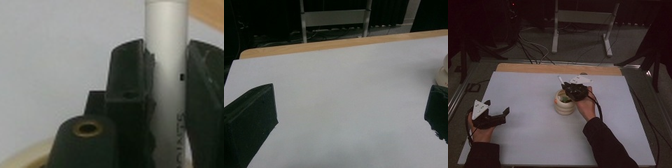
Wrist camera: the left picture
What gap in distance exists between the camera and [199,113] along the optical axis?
0.280 ft

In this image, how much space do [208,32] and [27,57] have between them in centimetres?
15.8

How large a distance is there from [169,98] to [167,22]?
0.020 metres

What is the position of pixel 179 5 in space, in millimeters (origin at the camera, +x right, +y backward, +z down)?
(18, -95, -21)

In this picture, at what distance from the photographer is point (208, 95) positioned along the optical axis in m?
0.079

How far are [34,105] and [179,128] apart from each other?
18.6 centimetres

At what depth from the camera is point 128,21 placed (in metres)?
0.332

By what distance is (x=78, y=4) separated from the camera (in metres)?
0.347

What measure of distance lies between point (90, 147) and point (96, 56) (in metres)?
0.236

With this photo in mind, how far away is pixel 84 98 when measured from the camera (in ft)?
0.890

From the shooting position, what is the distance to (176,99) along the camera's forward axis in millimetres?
95

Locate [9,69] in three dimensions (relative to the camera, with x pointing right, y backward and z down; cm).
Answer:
(-7.9, -28.9, -1.2)

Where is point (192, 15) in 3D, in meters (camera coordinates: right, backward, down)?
(0.084, -0.370, -0.070)

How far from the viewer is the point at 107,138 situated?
0.069 m

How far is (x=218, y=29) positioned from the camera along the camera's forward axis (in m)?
0.357

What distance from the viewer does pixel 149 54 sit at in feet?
0.315

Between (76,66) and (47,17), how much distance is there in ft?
0.226
